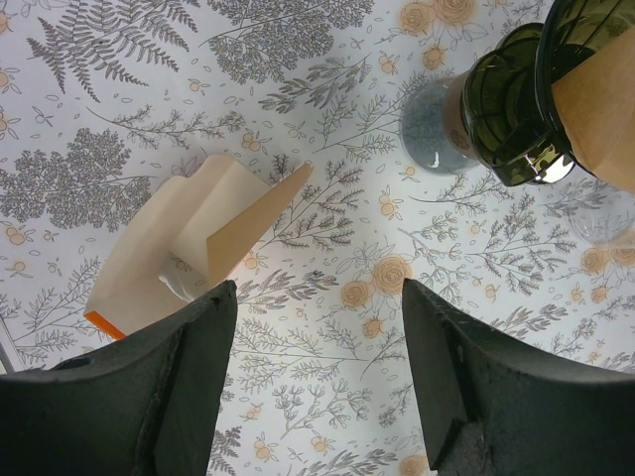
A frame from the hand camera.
Does reaching the tan paper coffee filter at column 203, row 205 mean moving the hand left or right?
Answer: Left, as far as I can tell.
Quick check: fingertips to the tan paper coffee filter at column 203, row 205, along the approach axis, how far? (in inches)
Answer: 6.6 inches from the fingertips.
